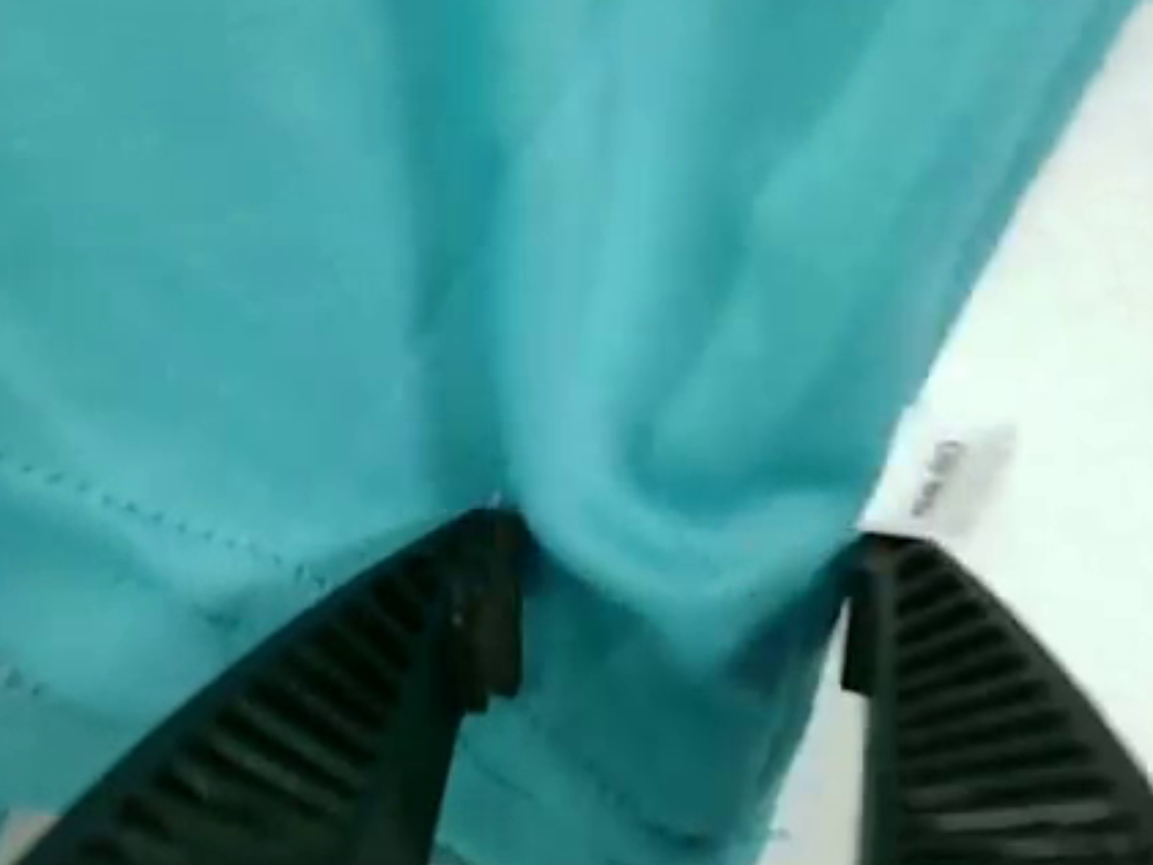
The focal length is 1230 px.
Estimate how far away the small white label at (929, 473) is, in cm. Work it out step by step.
Actual size ~ 1.2 cm
Endpoints: (889, 457), (990, 498)
Size in pixels = sqrt((990 - 889)**2 + (498 - 457)**2) = 109 px
Distance = focal length * actual size / size in pixels = 1230 * 1.2 / 109 = 13.5 cm
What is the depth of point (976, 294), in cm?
12.0
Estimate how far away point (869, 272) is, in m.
0.12
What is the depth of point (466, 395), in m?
0.13
